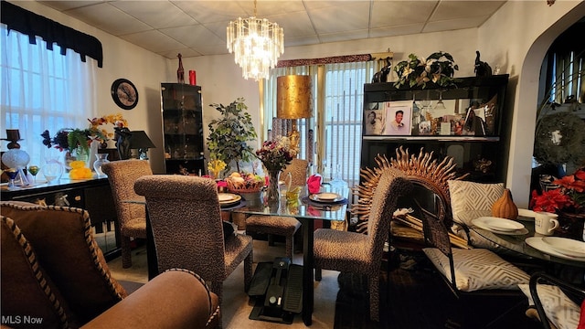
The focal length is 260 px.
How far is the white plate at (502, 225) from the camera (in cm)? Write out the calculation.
Opposite edges: (471, 221), (527, 230)
True size ≈ 32.3 cm
Apparent size = sqrt((527 - 471)^2 + (230 - 221)^2) = 57 px
Depth = focal length * true size / apparent size = 260 * 32.3 / 57 = 147.3 cm
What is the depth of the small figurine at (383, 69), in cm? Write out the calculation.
Opposite edges: (387, 57), (378, 82)
True size ≈ 29.5 cm
Apparent size = sqrt((387 - 378)^2 + (82 - 57)^2) = 27 px
Depth = focal length * true size / apparent size = 260 * 29.5 / 27 = 284.1 cm
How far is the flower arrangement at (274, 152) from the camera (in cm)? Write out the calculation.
Opposite edges: (262, 164), (291, 141)
True size ≈ 26.7 cm
Apparent size = sqrt((291 - 262)^2 + (164 - 141)^2) = 37 px
Depth = focal length * true size / apparent size = 260 * 26.7 / 37 = 187.6 cm
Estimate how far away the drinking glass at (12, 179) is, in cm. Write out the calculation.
Opposite edges: (11, 168), (11, 187)
True size ≈ 14.3 cm
Apparent size = 187 - 168 = 19 px
Depth = focal length * true size / apparent size = 260 * 14.3 / 19 = 195.7 cm
